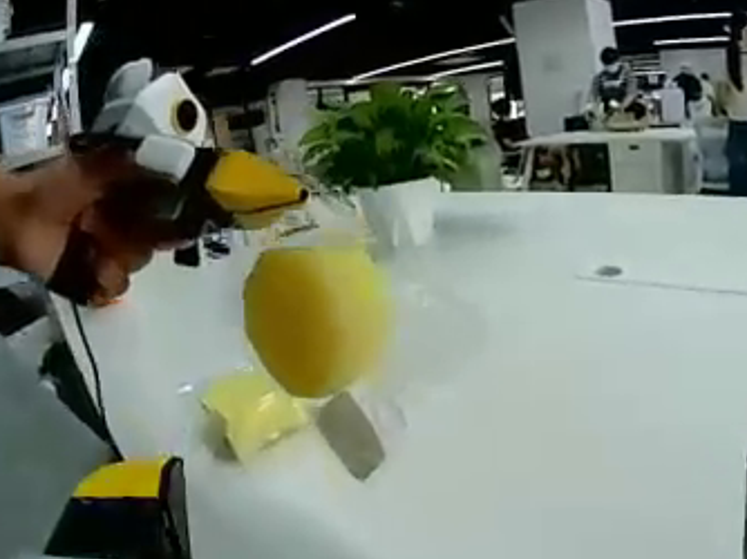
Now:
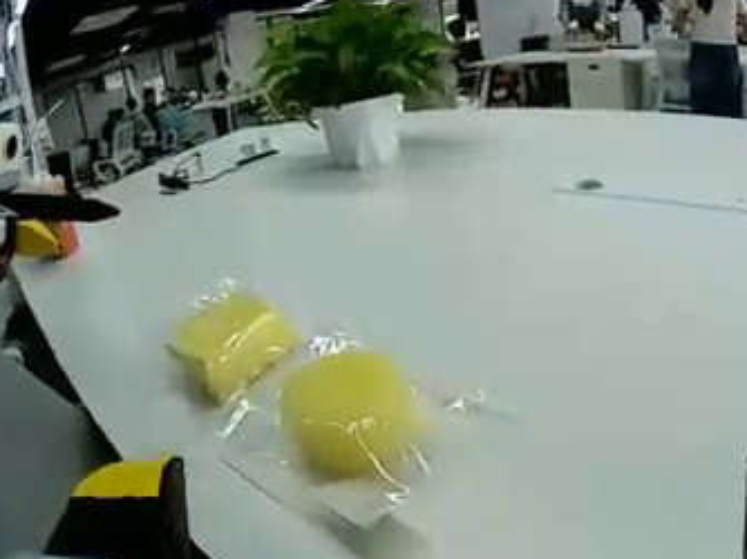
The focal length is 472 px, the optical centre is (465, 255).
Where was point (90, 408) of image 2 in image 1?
[119, 447]
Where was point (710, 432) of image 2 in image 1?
[698, 511]
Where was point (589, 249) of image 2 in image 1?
[606, 335]
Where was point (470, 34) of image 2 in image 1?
[516, 113]
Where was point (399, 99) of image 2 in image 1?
[436, 181]
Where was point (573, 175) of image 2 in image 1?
[595, 261]
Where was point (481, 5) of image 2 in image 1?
[527, 83]
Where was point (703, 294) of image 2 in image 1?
[710, 378]
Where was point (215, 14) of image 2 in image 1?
[268, 80]
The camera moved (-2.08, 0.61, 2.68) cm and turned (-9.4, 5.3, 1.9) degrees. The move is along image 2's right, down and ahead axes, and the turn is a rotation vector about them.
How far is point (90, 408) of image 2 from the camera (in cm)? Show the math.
Match in image 1: (119, 447)
Lens distortion: too large to triangulate
Estimated depth ≈ 30.4 cm
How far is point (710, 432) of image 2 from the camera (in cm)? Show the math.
Match in image 1: (698, 511)
Lens distortion: too large to triangulate
Estimated depth ≈ 23.6 cm
